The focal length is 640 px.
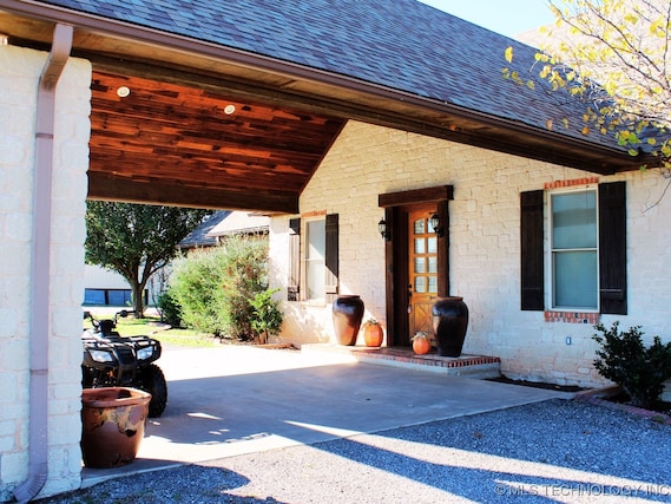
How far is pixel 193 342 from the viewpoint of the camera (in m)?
13.9

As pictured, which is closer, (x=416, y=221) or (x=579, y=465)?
(x=579, y=465)

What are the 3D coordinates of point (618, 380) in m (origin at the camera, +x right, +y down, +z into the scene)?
(3.16, 1.43, 7.19)

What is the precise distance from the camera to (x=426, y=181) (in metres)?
10.3

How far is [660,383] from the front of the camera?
23.3 ft

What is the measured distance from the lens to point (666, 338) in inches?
299

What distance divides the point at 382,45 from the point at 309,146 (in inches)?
193

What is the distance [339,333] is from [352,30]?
5305 mm

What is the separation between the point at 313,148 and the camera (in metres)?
12.0

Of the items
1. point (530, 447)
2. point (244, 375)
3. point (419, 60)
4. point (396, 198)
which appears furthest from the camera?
point (396, 198)

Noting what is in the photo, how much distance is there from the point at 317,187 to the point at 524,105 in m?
5.70

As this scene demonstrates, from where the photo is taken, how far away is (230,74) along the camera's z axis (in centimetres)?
502

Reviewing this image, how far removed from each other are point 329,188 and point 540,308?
489 centimetres

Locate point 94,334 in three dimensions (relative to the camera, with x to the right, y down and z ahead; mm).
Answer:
(-2344, 804, 6239)

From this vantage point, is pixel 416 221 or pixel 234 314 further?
pixel 234 314

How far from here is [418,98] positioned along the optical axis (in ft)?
18.6

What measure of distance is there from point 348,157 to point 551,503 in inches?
335

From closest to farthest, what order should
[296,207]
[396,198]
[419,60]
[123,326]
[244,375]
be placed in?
[419,60] < [244,375] < [396,198] < [296,207] < [123,326]

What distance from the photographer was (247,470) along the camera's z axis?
4.63m

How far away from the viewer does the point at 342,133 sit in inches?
470

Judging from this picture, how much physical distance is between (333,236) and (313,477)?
772 cm

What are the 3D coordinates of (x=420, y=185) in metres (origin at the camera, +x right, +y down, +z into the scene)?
(1.38, -1.07, 10.43)

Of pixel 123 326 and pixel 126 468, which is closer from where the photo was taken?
pixel 126 468
